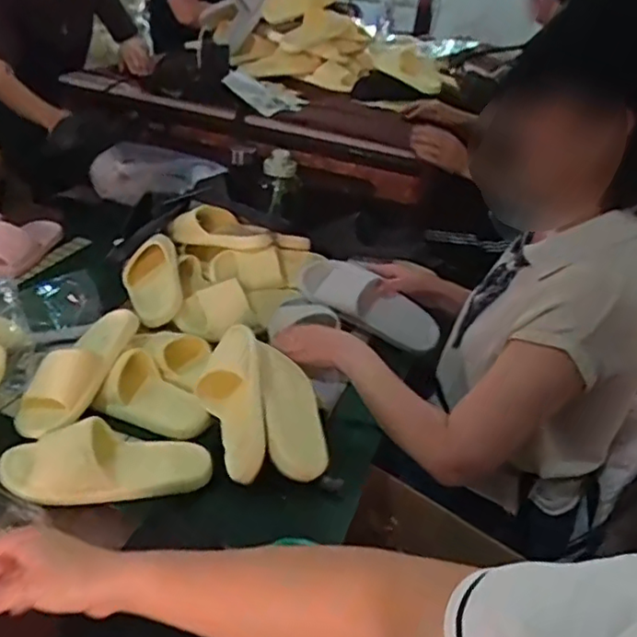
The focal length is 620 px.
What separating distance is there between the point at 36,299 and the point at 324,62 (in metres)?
1.226

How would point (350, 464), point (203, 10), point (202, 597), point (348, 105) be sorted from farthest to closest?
point (203, 10)
point (348, 105)
point (350, 464)
point (202, 597)

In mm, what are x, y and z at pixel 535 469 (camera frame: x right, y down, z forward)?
(326, 227, 936)

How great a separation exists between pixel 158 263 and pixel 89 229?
609 mm

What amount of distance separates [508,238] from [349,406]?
905 mm

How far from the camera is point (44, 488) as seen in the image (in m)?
0.739

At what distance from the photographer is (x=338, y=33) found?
74.24 inches

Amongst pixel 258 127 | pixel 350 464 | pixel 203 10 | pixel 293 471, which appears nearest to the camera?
pixel 293 471

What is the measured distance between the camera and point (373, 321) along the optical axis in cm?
116.4

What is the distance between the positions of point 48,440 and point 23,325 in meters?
0.275

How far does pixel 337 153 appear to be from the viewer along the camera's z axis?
1489 millimetres

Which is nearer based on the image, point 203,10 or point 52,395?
point 52,395

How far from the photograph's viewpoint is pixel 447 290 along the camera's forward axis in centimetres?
121.9

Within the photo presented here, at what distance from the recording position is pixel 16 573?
509 mm

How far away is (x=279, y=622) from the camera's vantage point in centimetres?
46.7

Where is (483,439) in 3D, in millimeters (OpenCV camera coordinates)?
(231, 169, 870)

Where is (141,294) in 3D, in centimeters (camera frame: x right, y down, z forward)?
(-32.4, -4.5, 113.8)

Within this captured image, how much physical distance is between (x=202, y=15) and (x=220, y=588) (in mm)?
2287

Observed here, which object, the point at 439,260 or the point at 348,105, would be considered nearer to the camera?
the point at 439,260

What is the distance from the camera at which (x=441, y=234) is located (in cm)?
164.1

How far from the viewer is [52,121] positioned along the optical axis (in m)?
1.511

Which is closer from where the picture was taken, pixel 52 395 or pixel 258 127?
pixel 52 395

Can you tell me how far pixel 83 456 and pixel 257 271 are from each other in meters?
0.555
